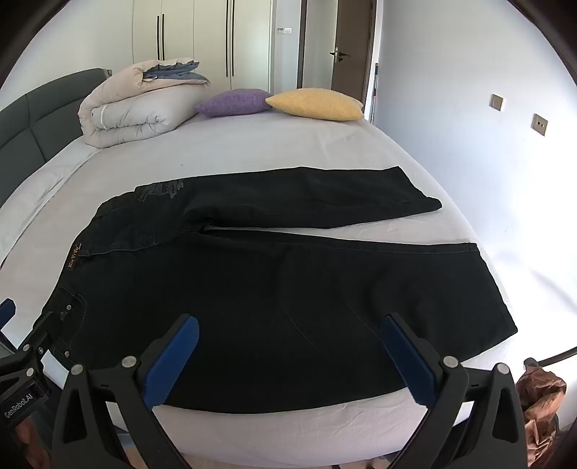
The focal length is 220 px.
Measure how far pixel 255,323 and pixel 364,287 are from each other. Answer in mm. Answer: approx. 126 mm
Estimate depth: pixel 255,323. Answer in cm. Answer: approx. 20.4 cm
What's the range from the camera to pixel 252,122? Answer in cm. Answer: approx. 81.9 cm
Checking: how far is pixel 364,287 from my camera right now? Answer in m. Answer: approx. 0.237 m
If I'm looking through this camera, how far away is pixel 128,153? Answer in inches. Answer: approx. 26.7 in
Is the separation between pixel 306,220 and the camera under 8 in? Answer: nope
